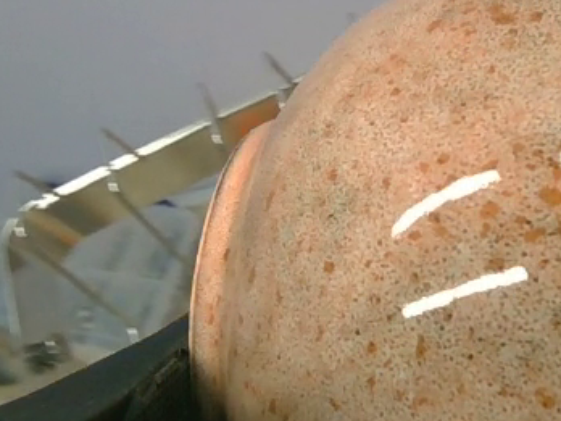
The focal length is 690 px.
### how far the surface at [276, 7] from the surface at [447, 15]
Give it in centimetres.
45.9

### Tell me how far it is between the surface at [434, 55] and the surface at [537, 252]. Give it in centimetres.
2.7

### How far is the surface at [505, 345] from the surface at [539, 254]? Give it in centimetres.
1.0

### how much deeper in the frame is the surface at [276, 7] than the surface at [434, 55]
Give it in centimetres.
44.3

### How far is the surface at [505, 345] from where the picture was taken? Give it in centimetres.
6.6

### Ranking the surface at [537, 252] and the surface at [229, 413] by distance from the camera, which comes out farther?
surface at [229, 413]

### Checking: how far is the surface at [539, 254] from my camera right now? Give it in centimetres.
6.6

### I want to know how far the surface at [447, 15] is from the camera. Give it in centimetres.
8.2

